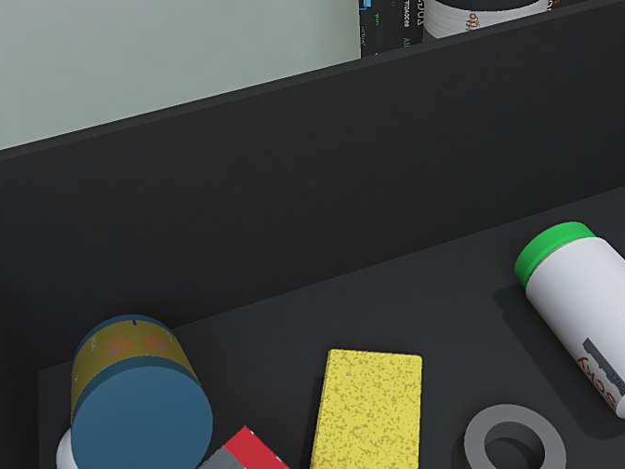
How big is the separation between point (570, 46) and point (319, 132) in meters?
0.169

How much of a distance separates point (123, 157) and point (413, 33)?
0.316m

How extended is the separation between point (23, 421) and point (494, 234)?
1.146 ft

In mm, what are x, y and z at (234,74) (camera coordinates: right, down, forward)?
(-98, -201, 776)

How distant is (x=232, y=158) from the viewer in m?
0.359

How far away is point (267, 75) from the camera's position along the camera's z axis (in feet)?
2.628

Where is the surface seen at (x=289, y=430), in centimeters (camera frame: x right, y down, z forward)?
(-1.4, 11.9, 37.5)

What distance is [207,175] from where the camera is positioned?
1.185 ft

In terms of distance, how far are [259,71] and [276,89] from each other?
1.555 ft

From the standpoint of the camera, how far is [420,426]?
0.369 meters

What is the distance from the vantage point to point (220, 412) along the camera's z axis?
388mm

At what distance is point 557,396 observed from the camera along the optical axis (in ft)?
1.227

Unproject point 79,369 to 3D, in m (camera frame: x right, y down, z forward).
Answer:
(-0.117, 0.068, 0.308)

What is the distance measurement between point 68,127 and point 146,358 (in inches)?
19.80

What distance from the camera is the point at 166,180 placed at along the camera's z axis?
1.162 ft

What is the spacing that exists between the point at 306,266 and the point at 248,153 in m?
0.112

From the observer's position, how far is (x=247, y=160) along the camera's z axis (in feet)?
1.192

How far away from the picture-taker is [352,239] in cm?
43.7
